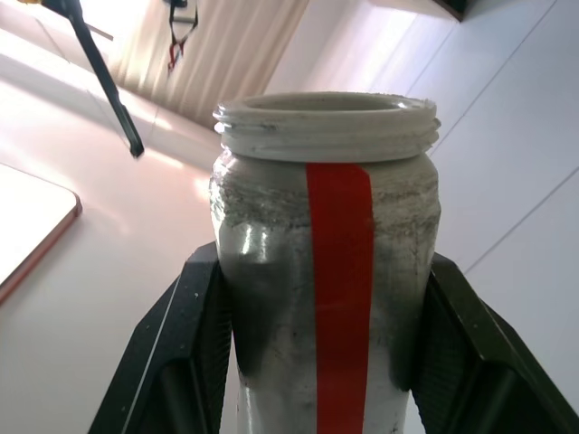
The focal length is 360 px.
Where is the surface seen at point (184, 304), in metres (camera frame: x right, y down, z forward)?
(-0.020, 0.017, 0.068)

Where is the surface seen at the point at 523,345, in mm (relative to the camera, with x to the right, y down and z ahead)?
(41, 23, 62)

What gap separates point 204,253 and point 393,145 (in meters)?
0.047

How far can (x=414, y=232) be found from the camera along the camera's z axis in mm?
65

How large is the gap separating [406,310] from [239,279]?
0.107 ft

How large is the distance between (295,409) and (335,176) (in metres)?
0.049

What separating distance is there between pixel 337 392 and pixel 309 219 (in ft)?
0.122

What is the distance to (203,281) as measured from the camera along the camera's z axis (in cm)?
7.2

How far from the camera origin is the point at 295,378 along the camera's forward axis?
7.1 centimetres

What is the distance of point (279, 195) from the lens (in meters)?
0.063

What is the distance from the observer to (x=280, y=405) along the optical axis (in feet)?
0.244

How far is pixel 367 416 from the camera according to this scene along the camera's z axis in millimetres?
75

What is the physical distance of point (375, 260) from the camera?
0.062 m

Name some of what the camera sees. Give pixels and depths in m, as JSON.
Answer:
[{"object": "jar", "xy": [271, 271], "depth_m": 0.065}]

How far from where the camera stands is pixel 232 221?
68 mm
